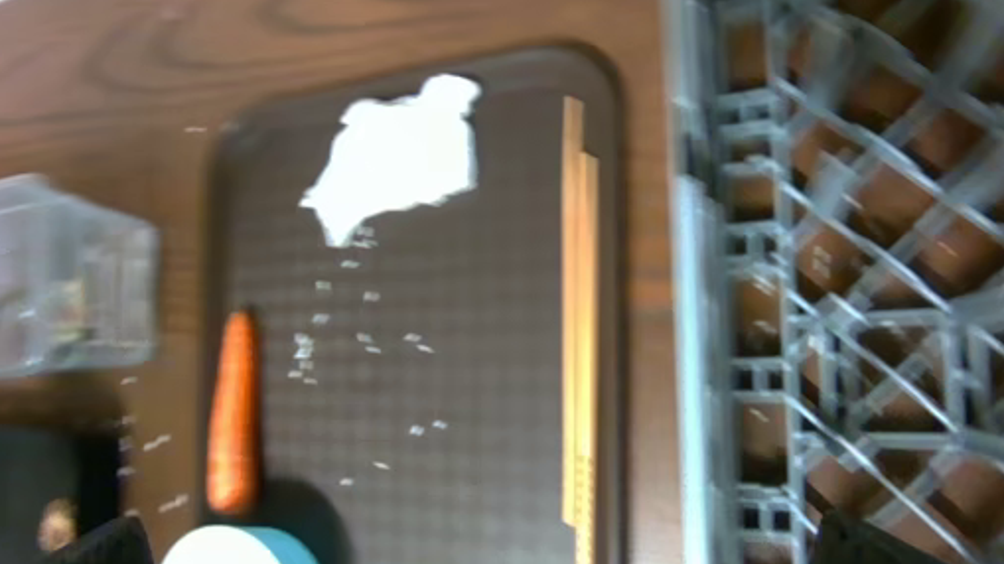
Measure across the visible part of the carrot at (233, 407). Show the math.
True size ≈ 13.6 cm
Edge pixels: (233, 312), (233, 513)
Apparent size = 513 - 312 = 201 px
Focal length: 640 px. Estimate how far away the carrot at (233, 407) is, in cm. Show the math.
Distance from the camera = focal length * true size / apparent size = 640 * 13.6 / 201 = 43.3 cm
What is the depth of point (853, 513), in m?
0.302
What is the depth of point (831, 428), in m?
0.298
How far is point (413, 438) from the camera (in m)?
0.397
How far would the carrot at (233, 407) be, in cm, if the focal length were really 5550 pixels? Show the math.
Distance from the camera = focal length * true size / apparent size = 5550 * 13.6 / 201 = 375.5 cm
